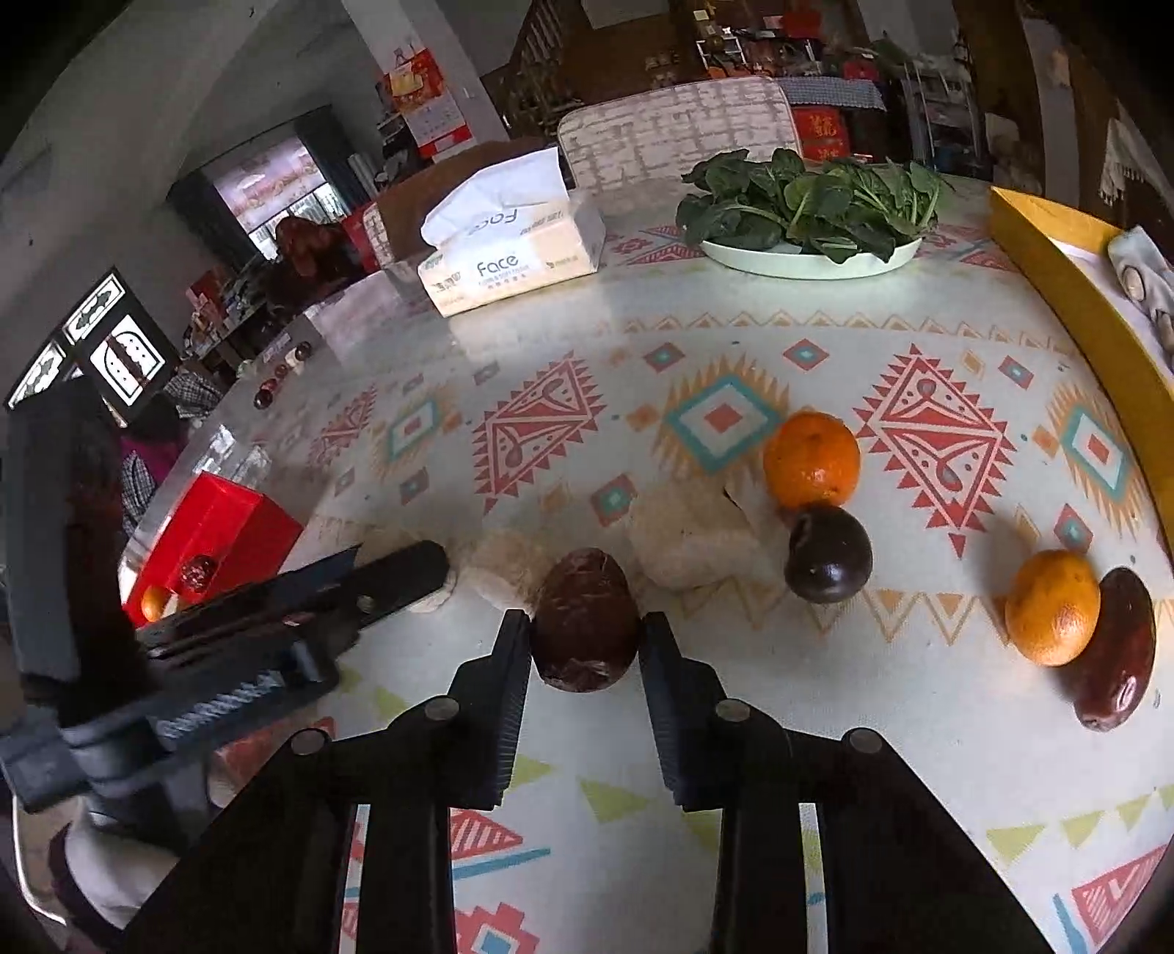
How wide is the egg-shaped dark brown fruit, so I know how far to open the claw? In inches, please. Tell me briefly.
Around 1.1 in across.

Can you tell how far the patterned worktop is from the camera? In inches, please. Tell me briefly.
Maybe 3.3 in.

